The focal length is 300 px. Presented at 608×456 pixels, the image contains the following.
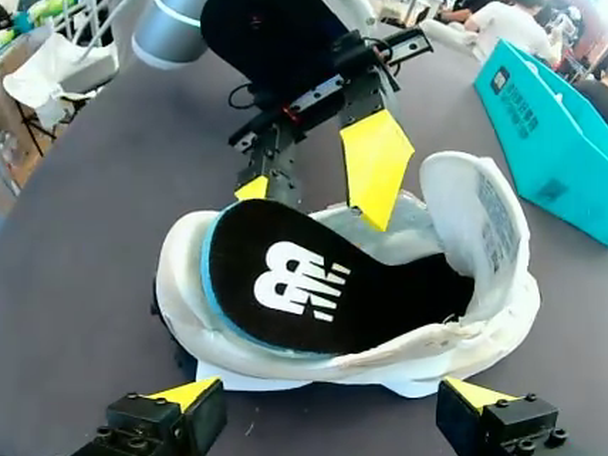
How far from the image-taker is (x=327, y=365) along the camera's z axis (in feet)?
0.375

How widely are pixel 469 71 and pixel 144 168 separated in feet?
2.376

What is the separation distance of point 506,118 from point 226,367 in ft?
1.763

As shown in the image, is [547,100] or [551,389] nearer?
[551,389]

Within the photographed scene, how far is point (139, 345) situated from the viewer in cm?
18.6

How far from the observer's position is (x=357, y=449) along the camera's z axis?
165mm

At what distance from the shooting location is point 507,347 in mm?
171

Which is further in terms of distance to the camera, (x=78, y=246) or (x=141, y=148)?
(x=141, y=148)

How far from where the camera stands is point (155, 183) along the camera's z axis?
0.873 feet

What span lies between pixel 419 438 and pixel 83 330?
0.280 m

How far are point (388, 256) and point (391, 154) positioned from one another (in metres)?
0.069

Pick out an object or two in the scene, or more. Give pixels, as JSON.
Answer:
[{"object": "black foam insole", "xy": [313, 287]}]

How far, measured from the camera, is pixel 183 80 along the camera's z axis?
0.372 meters

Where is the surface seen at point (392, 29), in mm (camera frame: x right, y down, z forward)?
(216, -547, 650)

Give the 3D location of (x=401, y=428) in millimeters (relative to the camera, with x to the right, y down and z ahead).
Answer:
(70, 147, 176)

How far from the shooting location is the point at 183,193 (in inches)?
10.37

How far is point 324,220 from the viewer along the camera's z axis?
16.0cm

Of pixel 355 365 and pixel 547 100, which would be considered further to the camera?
pixel 547 100
